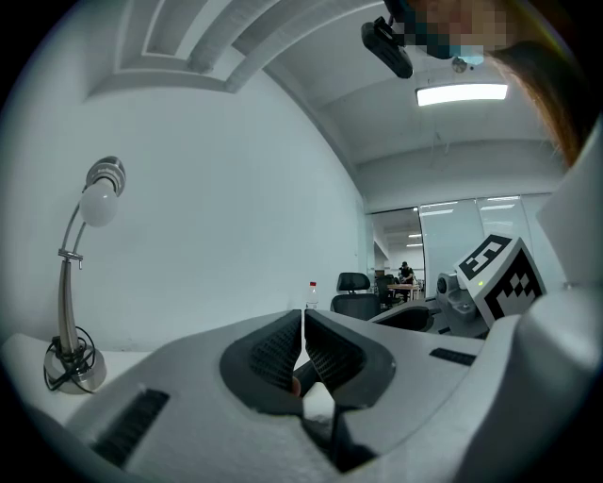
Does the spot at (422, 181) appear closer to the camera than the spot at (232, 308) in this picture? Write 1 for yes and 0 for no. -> 0
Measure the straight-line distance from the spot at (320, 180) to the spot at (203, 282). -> 105.5 centimetres
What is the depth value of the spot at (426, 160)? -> 188.5 centimetres
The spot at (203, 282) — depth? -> 39.8 centimetres
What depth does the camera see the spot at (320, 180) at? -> 110.6 centimetres
